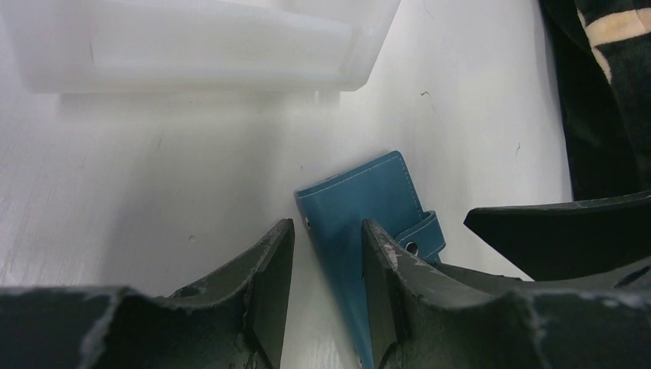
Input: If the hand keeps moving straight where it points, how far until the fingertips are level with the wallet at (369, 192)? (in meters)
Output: Roughly 0.026 m.
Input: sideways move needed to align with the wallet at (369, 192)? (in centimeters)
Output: 2.2 cm right, more or less.
